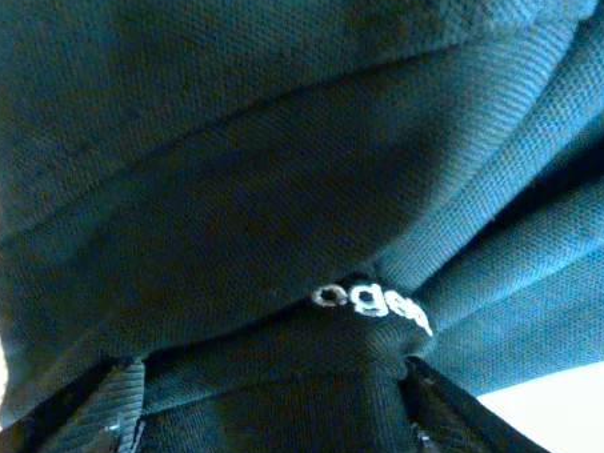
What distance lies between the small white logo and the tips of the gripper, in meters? approximately 0.031 metres
